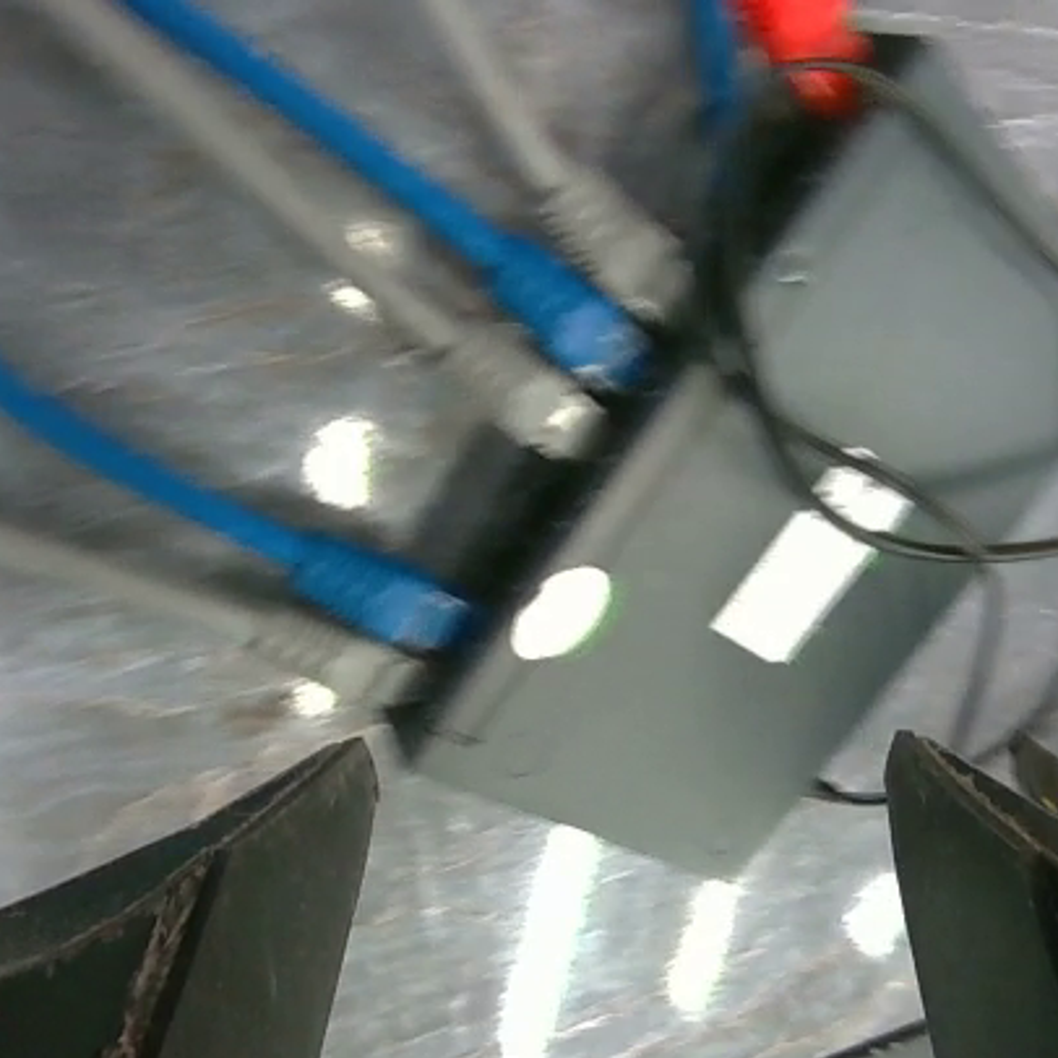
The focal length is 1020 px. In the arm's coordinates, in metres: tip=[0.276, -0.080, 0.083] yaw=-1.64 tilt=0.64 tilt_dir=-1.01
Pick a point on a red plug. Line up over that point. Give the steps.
Red plug: at (835, 40)
Going straight down, the gripper lands at: (486, 616)
Offset right in the picture ≈ 0.073 m
Offset up in the picture ≈ 0.091 m
Picture right, in the arm's axes = (cos(yaw), sin(yaw)) = (cos(-1.64), sin(-1.64)) = (-0.069, -0.998)
Picture up, in the arm's axes = (-sin(yaw), cos(yaw)) = (0.998, -0.069)
Move = offset right * picture right + offset up * picture up = 0.073 * (-0.069, -0.998) + 0.091 * (0.998, -0.069) = (0.086, -0.079) m
Target = tip + move = (0.276, -0.080) + (0.086, -0.079) = (0.362, -0.159) m
Distance to move = sqrt(0.086^2 + (-0.079)^2) = 0.117 m
Lined up to begin with (within 0.02 m)? 0.117 >= 0.02, so no
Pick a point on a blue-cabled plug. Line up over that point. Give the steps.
Blue-cabled plug: at (381, 598)
Going straight down, the gripper lands at: (486, 616)
Offset right in the picture ≈ -0.016 m
Offset up in the picture ≈ 0.003 m
Picture right, in the arm's axes = (cos(yaw), sin(yaw)) = (cos(-1.64), sin(-1.64)) = (-0.069, -0.998)
Picture up, in the arm's axes = (-sin(yaw), cos(yaw)) = (0.998, -0.069)
Move = offset right * picture right + offset up * picture up = -0.016 * (-0.069, -0.998) + 0.003 * (0.998, -0.069) = (0.004, 0.016) m
Target = tip + move = (0.276, -0.080) + (0.004, 0.016) = (0.280, -0.064) m
Distance to move = sqrt(0.004^2 + 0.016^2) = 0.016 m
Lined up to begin with (within 0.02 m)? 0.016 < 0.02, so yes
